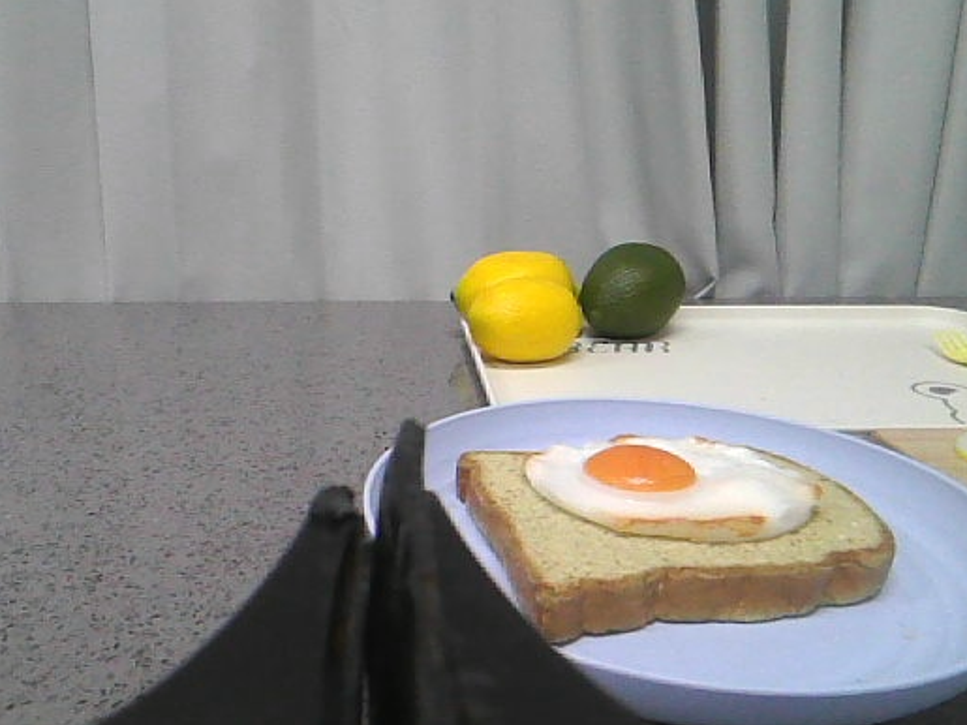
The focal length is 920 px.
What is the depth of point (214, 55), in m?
0.741
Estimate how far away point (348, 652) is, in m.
0.085
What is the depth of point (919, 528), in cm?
34.9
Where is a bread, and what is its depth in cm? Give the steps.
Position in the image: (586, 579)
Edge pixels: (491, 543), (887, 571)
Size in pixels = √((887 − 491)² + (571 − 543)²) = 397 px
Real size ≈ 13.3 cm
Depth = focal length × real size / size in pixels = 920 × 13.3 / 397 = 30.8 cm
